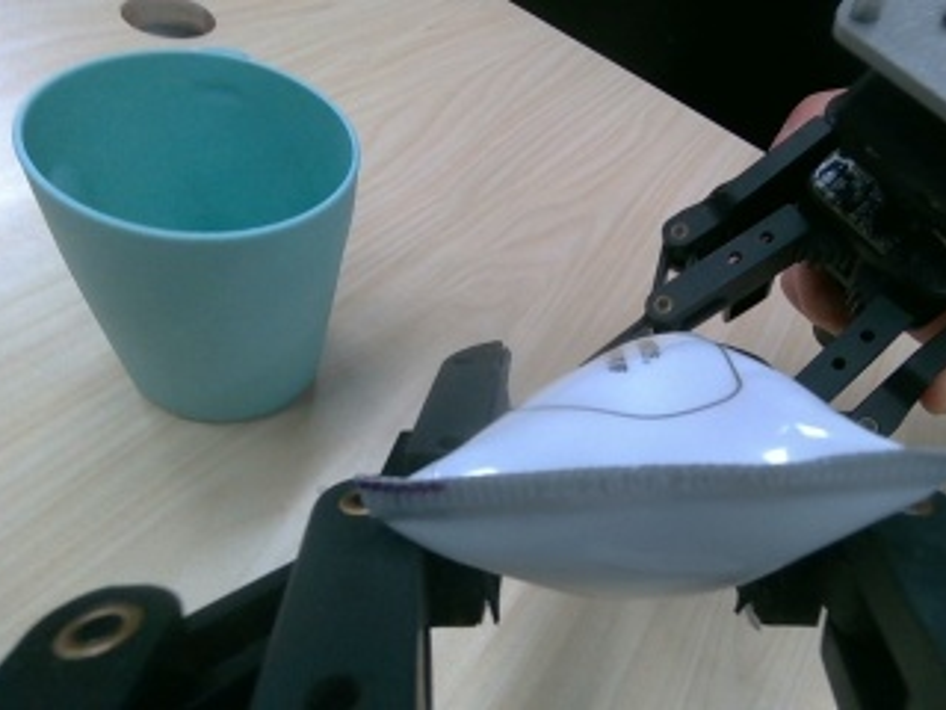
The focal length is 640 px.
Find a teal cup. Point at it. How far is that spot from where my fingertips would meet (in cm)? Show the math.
Where the fingertips would meet: at (593, 397), depth ≈ 11.4 cm
Teal cup: at (187, 155), depth ≈ 22.7 cm
Forward = object depth - fingertip depth = 22.7 - 11.4 = 11.3 cm
Right of the fingertips ≈ -13.4 cm
Down from the fingertips ≈ -7.9 cm
Straight-line distance = √(forward² + right² + down²) = √(11.3² + (-13.4)² + (-7.9)²) = 19.2 cm
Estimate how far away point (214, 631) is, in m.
0.065
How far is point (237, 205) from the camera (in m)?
0.248
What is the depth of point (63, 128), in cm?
18.7
